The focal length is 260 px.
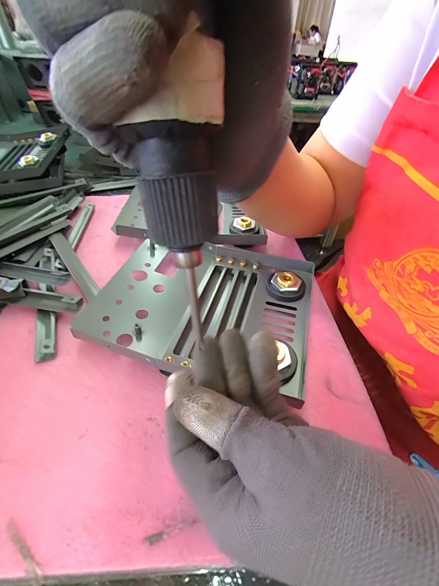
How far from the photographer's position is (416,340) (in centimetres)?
17.7

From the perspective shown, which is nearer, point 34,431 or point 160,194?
point 160,194

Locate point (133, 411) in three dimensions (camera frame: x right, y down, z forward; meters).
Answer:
(-0.063, 0.086, 0.191)

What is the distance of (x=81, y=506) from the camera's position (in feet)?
0.501

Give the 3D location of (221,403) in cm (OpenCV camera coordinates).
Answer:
(0.1, 5.6, 13.4)

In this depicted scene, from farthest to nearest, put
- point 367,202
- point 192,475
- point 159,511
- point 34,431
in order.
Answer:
point 367,202 > point 34,431 > point 159,511 > point 192,475

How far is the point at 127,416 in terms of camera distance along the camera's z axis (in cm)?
18.9

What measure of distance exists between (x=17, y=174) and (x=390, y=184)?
0.488 metres

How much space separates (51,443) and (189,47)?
222 mm

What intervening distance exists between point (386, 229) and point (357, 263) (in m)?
0.039

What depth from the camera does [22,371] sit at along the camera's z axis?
0.209m

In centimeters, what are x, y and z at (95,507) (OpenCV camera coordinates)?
(-7.2, 12.4, 15.3)

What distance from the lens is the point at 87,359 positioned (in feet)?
0.713

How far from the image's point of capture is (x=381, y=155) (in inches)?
8.73

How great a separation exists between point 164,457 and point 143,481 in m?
0.017

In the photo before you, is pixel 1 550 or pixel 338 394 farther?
pixel 338 394

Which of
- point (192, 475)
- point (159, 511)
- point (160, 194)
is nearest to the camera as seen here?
point (160, 194)

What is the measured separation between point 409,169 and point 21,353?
33.5cm

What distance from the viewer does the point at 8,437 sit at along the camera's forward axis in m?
0.176

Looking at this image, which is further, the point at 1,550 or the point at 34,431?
the point at 34,431

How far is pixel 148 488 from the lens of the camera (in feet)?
0.524

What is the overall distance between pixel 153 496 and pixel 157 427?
0.128 ft

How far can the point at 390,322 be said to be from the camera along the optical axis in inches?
7.68
